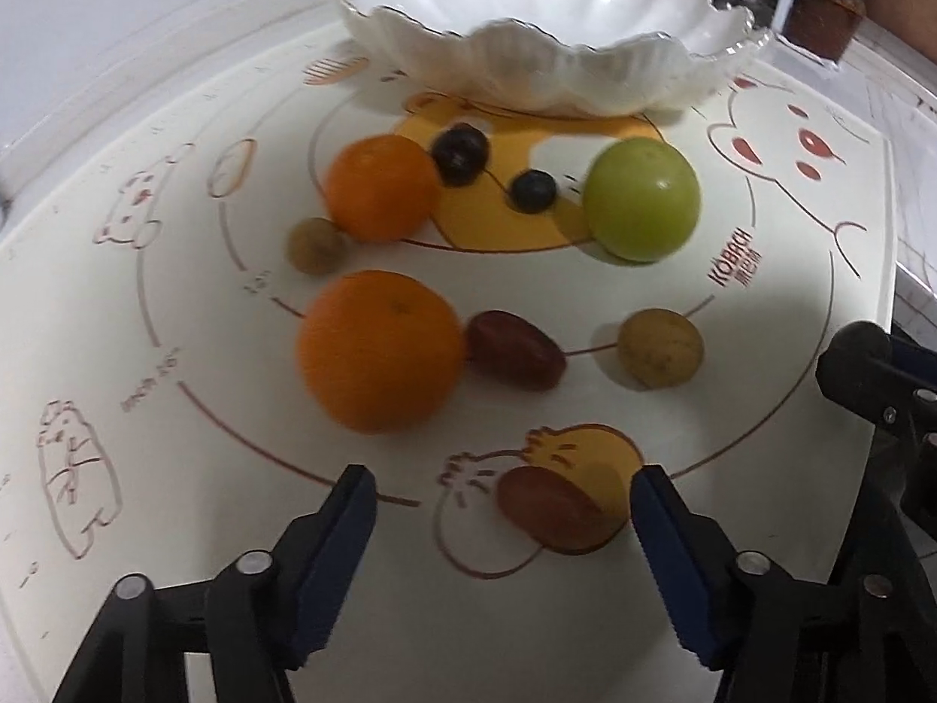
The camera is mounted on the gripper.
Planning a pinch grasp on the larger orange mandarin located at (x=380, y=352): how wide is it in meters? Leave out the unit. 0.044
Depth-wise, the larger orange mandarin located at (x=380, y=352) or the white scalloped bowl: which comes first? larger orange mandarin
Based on this photo, what's the distance between the larger orange mandarin located at (x=380, y=352) and the white scalloped bowl located at (x=635, y=47) in meters? Leave out the unit. 0.160
